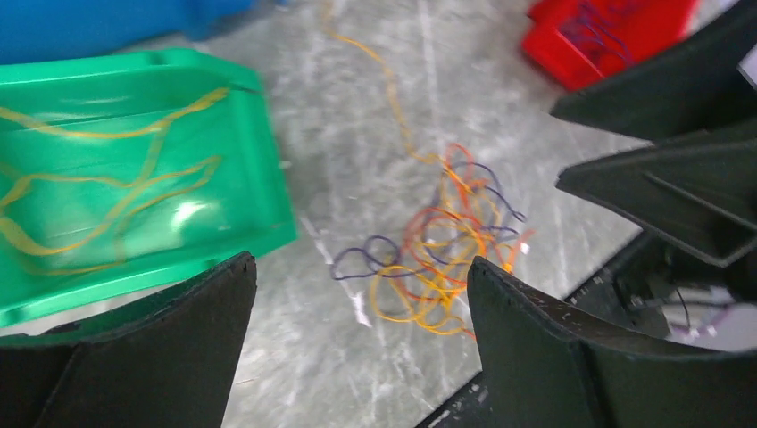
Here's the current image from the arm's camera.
Measured sideways from the fingers, the position of the blue bin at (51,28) is 16.9 centimeters to the left.
The along-axis distance from the fingertips to the blue bin works out to 12.3 centimeters.
